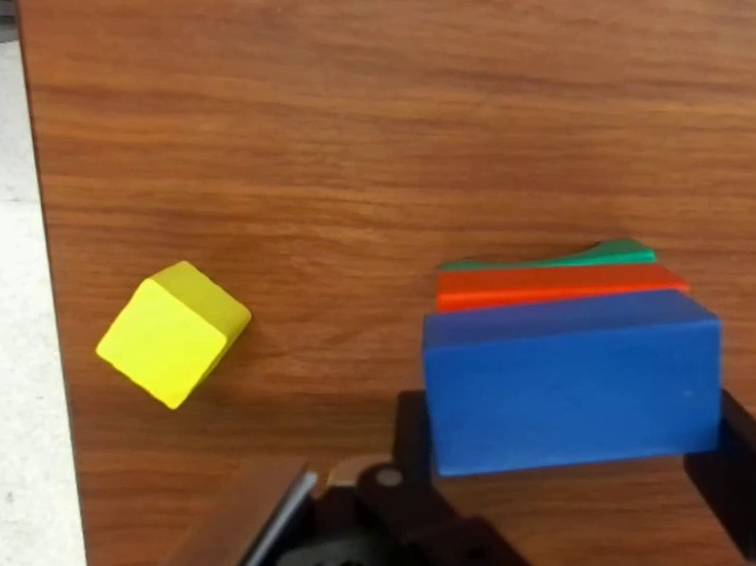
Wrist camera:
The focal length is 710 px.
Does moving the green block at [619, 251] to the image centre require increasing its x-coordinate? no
In OpenGL-style texture coordinates with v = 0 at the bottom of the image, which has the smaller v, the green block at [619, 251] or the blue block at [576, 380]? the blue block
If you ran np.flipud on the photo, which side would the green block at [619, 251] appear on, right or left? right
